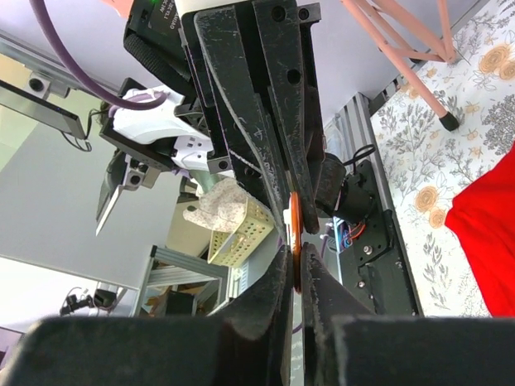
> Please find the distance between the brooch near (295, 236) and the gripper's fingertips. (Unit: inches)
0.5 in.
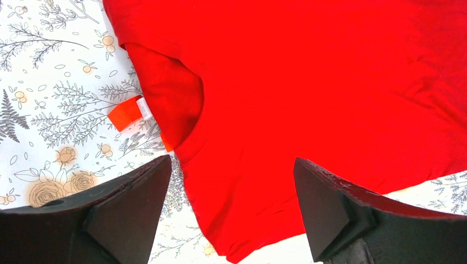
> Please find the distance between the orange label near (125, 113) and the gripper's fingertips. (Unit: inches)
7.2 in.
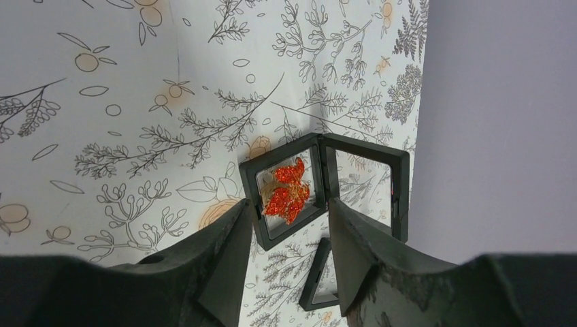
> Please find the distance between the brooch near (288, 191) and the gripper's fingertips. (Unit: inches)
2.2 in.
